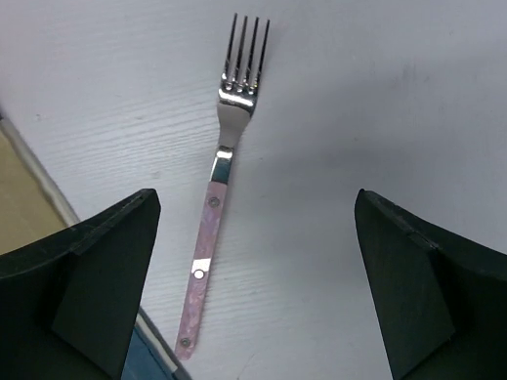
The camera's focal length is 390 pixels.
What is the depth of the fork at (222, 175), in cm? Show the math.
Real span ≈ 18.6 cm
Edge pixels: (191, 353), (243, 64)
Span in the image = √((243 - 191)² + (353 - 64)²) = 294 px
Distance = focal length · real span / span in the image = 390 · 18.6 / 294 = 24.7 cm
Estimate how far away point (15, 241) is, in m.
0.240
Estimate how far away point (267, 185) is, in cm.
23.9
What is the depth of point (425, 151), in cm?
23.6
